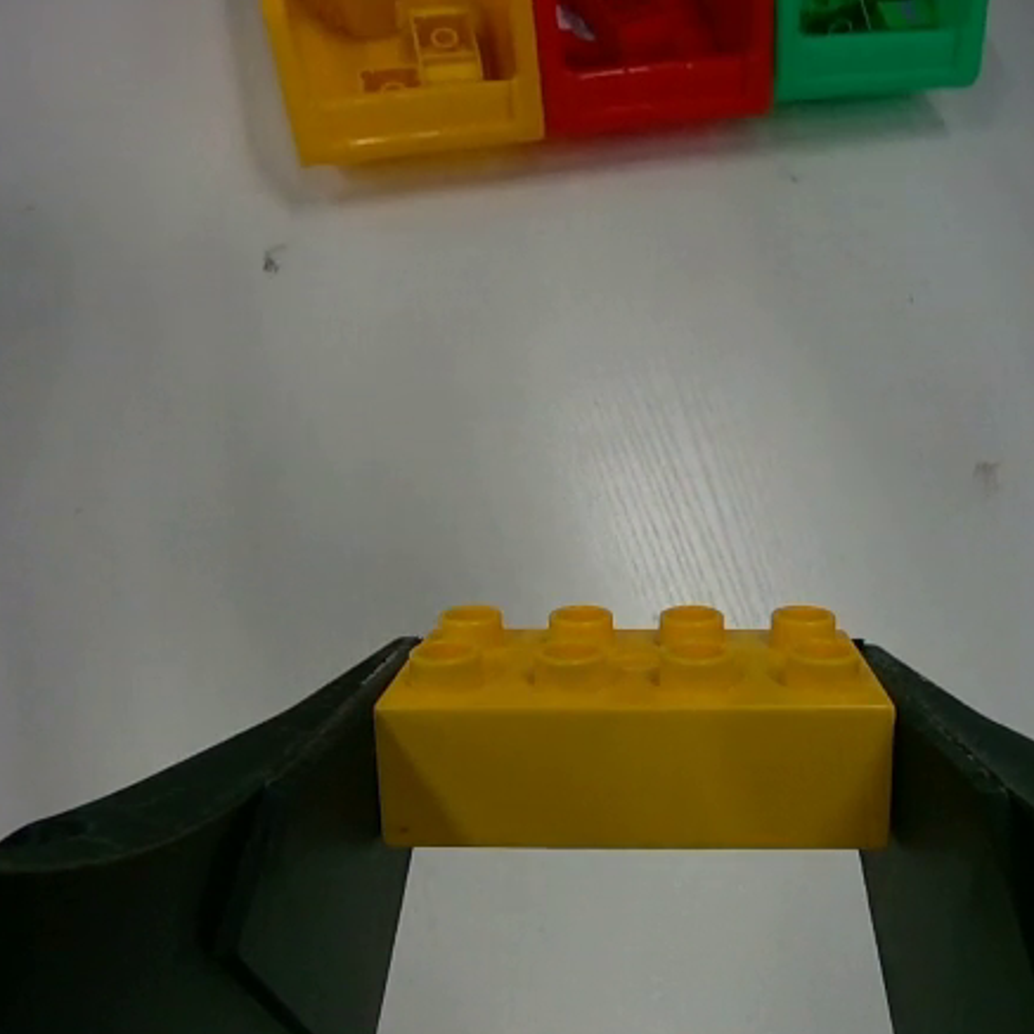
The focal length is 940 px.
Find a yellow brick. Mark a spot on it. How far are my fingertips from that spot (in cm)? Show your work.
Where the fingertips would meet: at (633, 661), depth ≈ 14.9 cm
Yellow brick: at (580, 729), depth ≈ 11.2 cm
Forward = object depth - fingertip depth = 11.2 - 14.9 = -3.7 cm
Right of the fingertips ≈ -0.6 cm
Down from the fingertips ≈ 0.3 cm
Straight-line distance = sqrt(forward^2 + right^2 + down^2) = sqrt((-3.7)^2 + (-0.6)^2 + 0.3^2) = 3.8 cm
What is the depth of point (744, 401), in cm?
44.3
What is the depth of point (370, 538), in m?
0.40
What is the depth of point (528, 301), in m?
0.45
